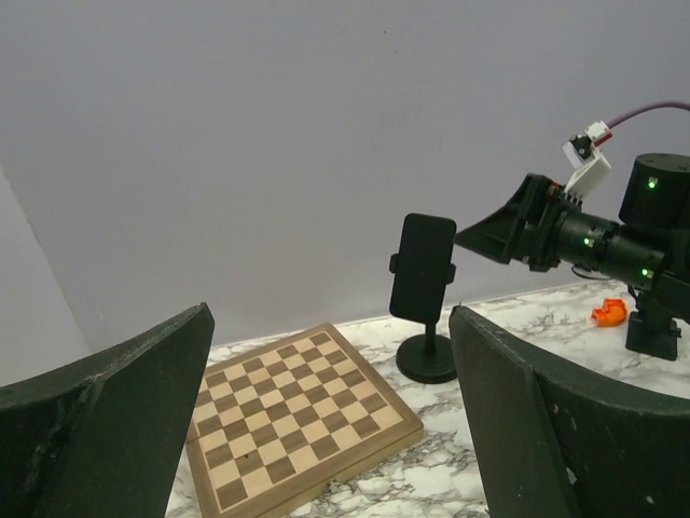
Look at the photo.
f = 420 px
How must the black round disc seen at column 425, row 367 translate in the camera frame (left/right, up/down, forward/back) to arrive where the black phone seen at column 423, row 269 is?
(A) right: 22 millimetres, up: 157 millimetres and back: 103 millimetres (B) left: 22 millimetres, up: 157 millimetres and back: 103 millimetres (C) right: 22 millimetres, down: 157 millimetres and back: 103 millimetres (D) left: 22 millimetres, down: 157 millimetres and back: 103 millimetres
B
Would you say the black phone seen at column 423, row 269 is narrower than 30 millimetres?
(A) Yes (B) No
B
